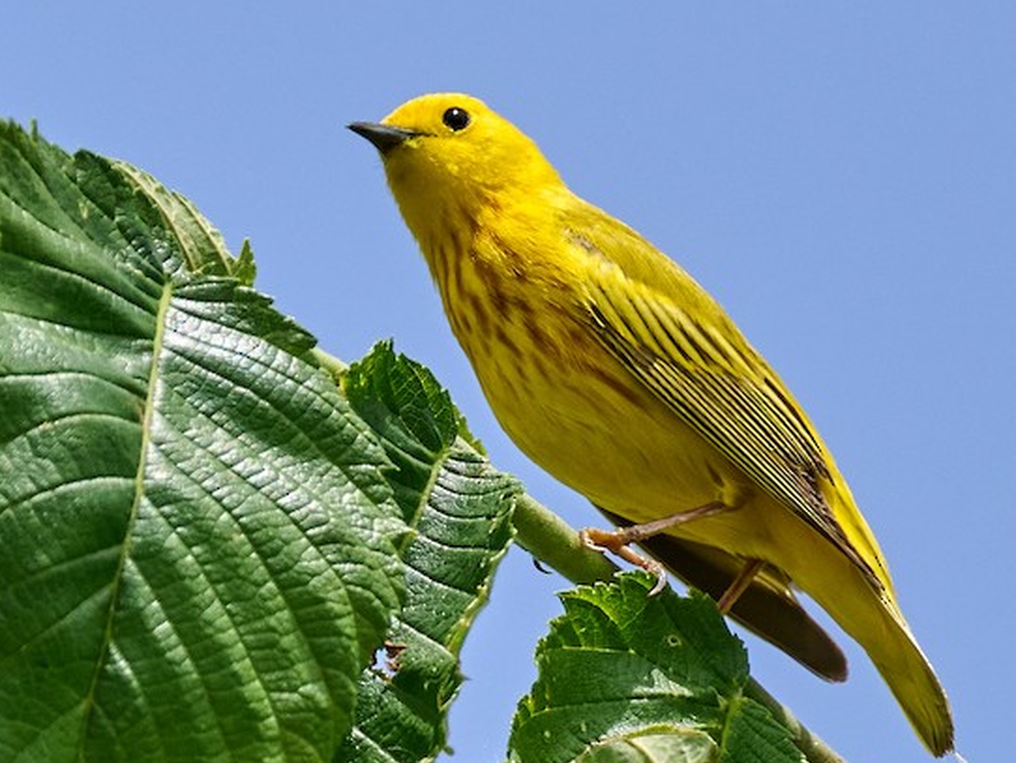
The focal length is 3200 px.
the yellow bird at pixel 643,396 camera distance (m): 0.42
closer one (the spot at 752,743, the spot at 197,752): spot at 197,752
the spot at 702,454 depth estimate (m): 0.42
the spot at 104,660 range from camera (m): 0.23
